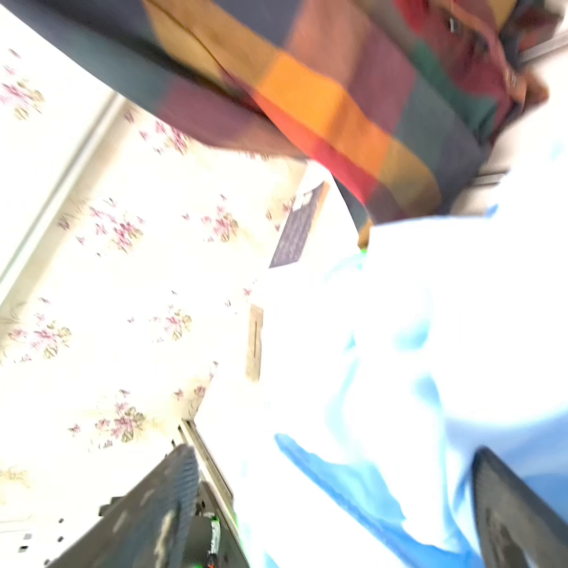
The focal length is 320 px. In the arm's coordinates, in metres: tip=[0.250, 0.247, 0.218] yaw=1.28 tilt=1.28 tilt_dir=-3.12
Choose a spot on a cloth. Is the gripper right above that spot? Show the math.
Cloth: pixel (392, 91)
Spot straight below the gripper: (561, 519)
Gap right in the image ≈ 0.036 m (as if seen from straight overhead; perspective puts the point's pixel left of the landing spot)
Gap up in the image ≈ 0.240 m
Image right, in the arm's axes = (cos(yaw), sin(yaw)) = (cos(1.28), sin(1.28)) = (0.287, 0.958)
Image up, in the arm's axes = (-sin(yaw), cos(yaw)) = (-0.958, 0.287)
Move = gap right × image right + gap up × image up = 0.036 × (0.287, 0.958) + 0.240 × (-0.958, 0.287) = (-0.220, 0.103) m
Goal = tip + move = (0.250, 0.247) + (-0.220, 0.103) = (0.030, 0.350) m
Length of the move = √((-0.220)² + 0.103²) = 0.243 m
Lined up (within 0.02 m)? 0.243 ≥ 0.02, so no
